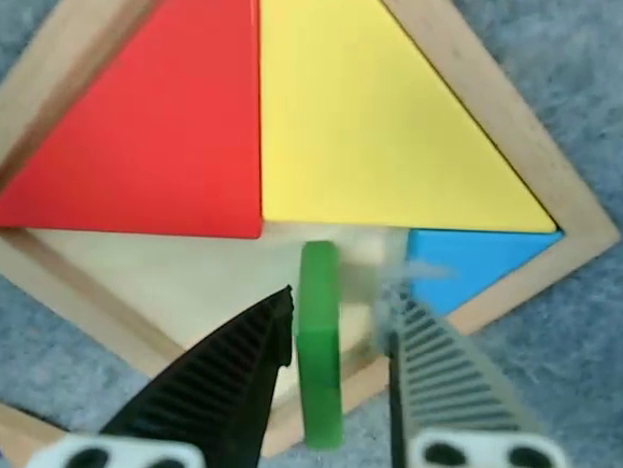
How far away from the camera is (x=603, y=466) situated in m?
0.17

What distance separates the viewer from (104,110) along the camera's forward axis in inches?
4.13

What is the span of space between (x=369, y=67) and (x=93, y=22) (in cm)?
5.6

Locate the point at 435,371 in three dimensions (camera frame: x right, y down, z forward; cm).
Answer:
(2.3, 2.5, 9.1)

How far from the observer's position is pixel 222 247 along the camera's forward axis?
0.13 m

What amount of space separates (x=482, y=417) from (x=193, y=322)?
0.09 metres

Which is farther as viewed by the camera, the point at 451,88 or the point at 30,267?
the point at 30,267

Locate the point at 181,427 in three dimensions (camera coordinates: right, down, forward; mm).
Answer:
(-23, 33, 84)

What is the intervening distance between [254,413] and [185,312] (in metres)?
0.05

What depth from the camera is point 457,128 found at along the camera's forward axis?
103mm

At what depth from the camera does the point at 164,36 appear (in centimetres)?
9.7

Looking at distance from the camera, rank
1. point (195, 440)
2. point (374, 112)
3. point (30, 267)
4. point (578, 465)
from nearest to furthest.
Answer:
1. point (195, 440)
2. point (374, 112)
3. point (30, 267)
4. point (578, 465)

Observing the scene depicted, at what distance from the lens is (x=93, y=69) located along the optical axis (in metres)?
0.10

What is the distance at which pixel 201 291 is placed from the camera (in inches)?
5.34

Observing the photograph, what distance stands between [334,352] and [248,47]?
65mm

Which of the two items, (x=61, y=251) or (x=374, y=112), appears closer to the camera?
(x=374, y=112)

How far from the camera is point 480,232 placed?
0.12 meters

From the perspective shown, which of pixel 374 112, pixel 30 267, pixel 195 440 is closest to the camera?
pixel 195 440

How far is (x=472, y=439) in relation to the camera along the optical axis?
7.2cm

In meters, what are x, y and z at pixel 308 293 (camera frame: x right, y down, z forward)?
(-0.001, 0.013, 0.110)

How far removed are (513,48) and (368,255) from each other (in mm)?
58

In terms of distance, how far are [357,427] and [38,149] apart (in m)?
0.12

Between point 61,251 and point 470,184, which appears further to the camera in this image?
point 61,251
